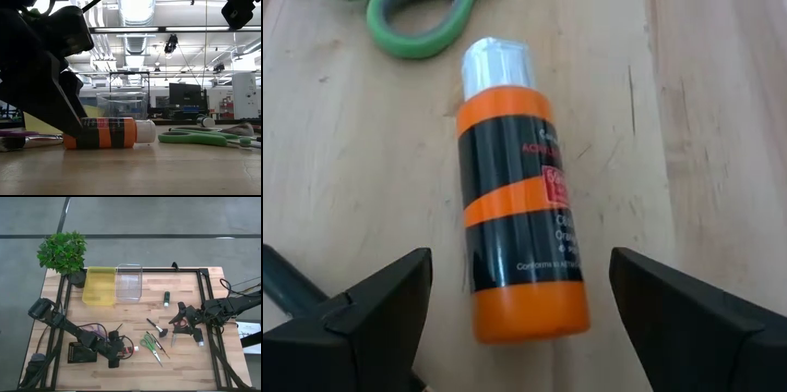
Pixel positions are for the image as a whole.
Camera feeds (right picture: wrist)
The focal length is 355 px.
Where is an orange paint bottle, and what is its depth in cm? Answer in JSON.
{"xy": [520, 218], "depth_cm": 9.5}
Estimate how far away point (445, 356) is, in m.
0.112
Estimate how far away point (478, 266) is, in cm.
9.7
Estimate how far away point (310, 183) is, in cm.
13.0
